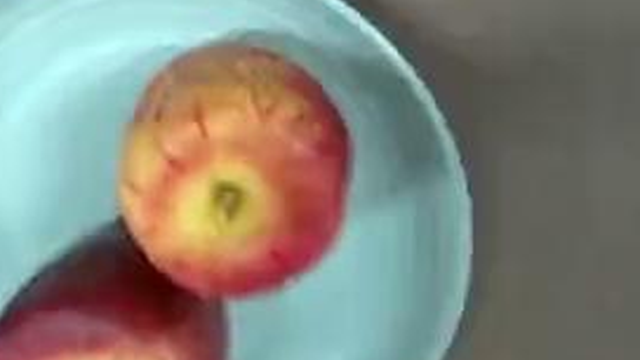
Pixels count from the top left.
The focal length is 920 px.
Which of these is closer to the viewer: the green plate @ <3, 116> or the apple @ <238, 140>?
The apple is the nearer one.
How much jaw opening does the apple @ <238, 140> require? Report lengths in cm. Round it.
6 cm
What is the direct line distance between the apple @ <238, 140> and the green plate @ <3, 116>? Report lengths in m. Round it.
About 0.10 m, straight-line.
